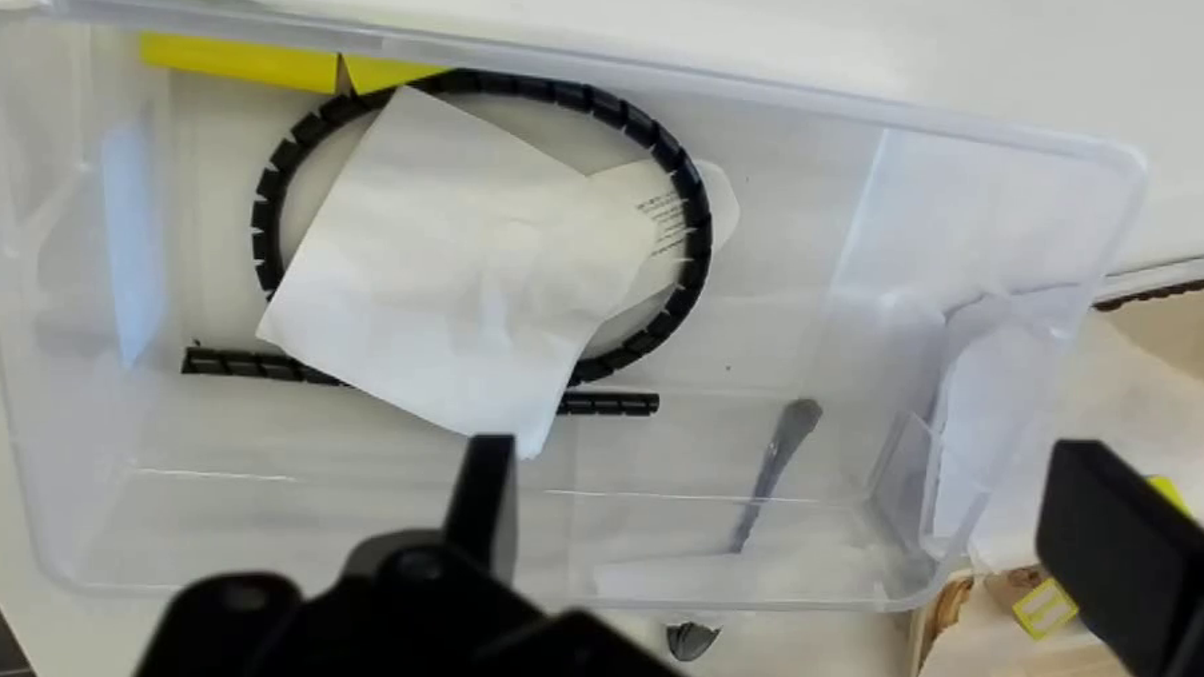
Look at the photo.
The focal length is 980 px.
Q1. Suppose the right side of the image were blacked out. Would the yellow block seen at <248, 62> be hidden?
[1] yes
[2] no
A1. 2

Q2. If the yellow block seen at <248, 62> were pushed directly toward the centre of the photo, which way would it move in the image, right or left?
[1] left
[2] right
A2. 2

